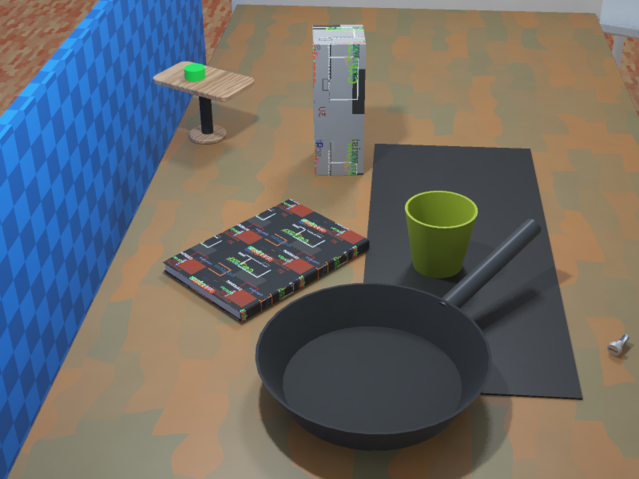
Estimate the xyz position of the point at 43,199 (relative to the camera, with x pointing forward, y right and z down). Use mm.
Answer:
(1185, -337, -49)

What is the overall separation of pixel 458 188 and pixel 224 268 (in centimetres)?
37.6

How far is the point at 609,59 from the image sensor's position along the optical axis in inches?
68.83

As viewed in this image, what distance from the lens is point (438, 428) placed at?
92.1cm

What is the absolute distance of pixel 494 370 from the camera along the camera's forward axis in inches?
40.50

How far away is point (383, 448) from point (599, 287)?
387 millimetres

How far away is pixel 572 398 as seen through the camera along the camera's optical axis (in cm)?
99.4

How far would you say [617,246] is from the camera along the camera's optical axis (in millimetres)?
1233

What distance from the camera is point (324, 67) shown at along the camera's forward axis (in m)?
1.304

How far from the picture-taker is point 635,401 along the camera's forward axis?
99.1cm

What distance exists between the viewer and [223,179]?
4.552 feet

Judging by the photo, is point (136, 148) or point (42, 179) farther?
point (136, 148)

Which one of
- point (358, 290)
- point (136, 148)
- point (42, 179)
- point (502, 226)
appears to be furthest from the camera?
point (136, 148)

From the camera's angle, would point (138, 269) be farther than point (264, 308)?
Yes

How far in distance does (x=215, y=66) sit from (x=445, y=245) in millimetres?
753

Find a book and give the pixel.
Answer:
(265,259)

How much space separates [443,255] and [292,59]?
729 mm

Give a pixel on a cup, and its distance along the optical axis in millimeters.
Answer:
(435, 242), 1135 millimeters

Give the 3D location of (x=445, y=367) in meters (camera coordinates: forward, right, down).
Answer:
(1.027, 0.133, 0.136)
